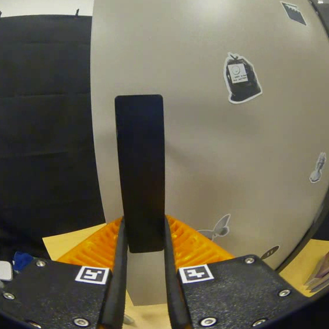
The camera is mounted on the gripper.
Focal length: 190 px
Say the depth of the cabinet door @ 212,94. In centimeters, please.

15.8

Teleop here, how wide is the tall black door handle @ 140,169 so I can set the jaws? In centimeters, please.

2.9

